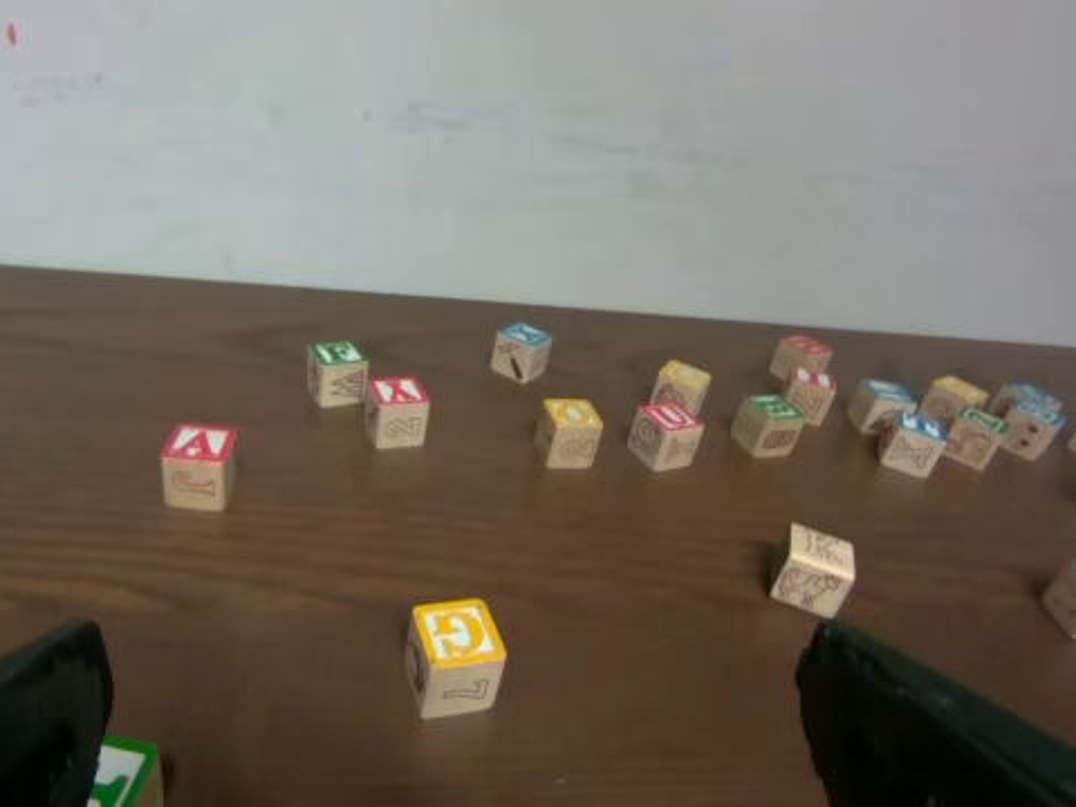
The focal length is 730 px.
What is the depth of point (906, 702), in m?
0.072
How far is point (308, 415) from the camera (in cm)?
44.6
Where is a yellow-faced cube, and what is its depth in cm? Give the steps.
Position in the image: (456, 657)
Opposite edges: (448, 604), (462, 711)
Size in the image = √((462 - 448)² + (711 - 604)²) = 108 px
Physical size ≈ 4.0 cm
Distance from the camera = focal length · physical size / size in the image = 730 · 4.0 / 108 = 27.0 cm
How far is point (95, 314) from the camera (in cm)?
52.0
